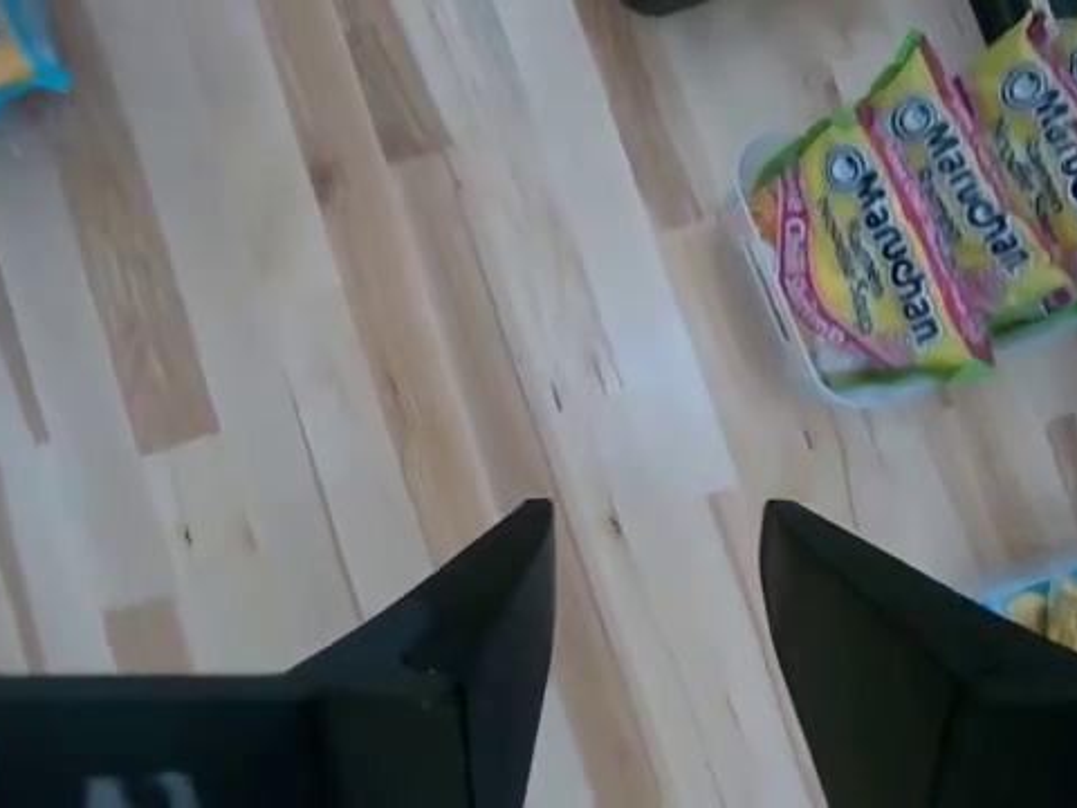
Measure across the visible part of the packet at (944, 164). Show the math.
Physical span ≈ 12.8 cm
Endpoints: (887, 71), (1032, 308)
Span in the image = √((1032 − 887)² + (308 − 71)²) = 278 px
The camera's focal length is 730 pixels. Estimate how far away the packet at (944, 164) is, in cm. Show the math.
Depth = focal length × physical span / span in the image = 730 × 12.8 / 278 = 33.6 cm
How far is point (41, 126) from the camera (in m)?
0.401
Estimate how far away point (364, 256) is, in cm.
40.5
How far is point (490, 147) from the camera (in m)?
0.413
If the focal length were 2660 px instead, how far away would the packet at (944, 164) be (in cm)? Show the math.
Depth = focal length × physical span / span in the image = 2660 × 12.8 / 278 = 122.5 cm
